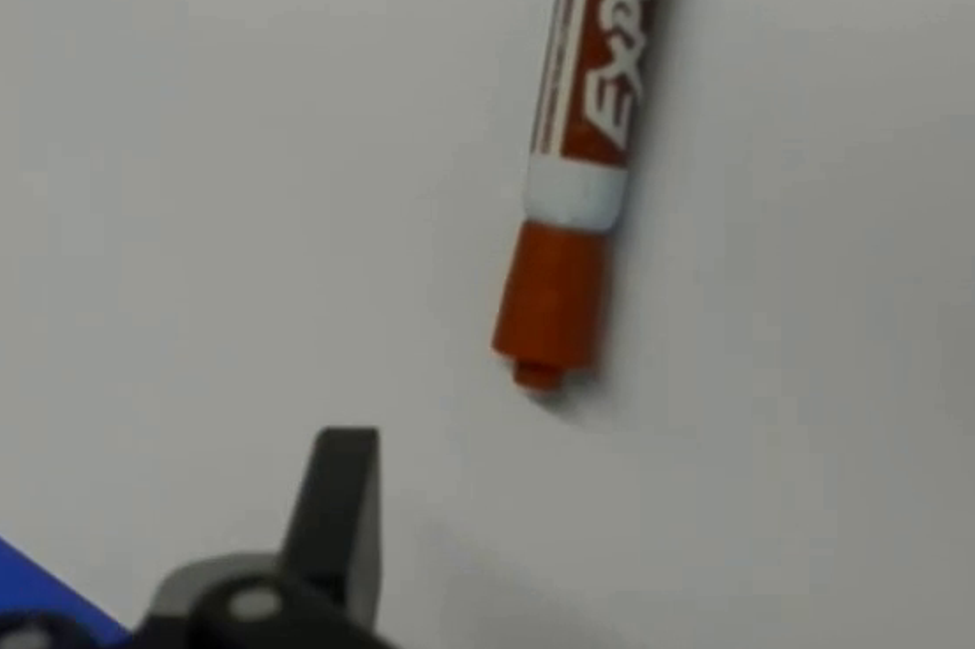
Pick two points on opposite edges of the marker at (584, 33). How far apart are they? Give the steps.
Actual span ~ 1.6 cm
Edge pixels: (551, 28), (647, 45)
Span in the image = sqrt((647 - 551)**2 + (45 - 28)**2) = 97 px
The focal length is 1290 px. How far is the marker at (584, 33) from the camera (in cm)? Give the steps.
Distance from the camera = focal length * actual span / span in the image = 1290 * 1.6 / 97 = 21.3 cm
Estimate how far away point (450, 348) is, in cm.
23.5
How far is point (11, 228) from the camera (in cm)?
25.5
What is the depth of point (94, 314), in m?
0.253
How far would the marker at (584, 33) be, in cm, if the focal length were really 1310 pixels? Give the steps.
Distance from the camera = focal length * actual span / span in the image = 1310 * 1.6 / 97 = 21.6 cm
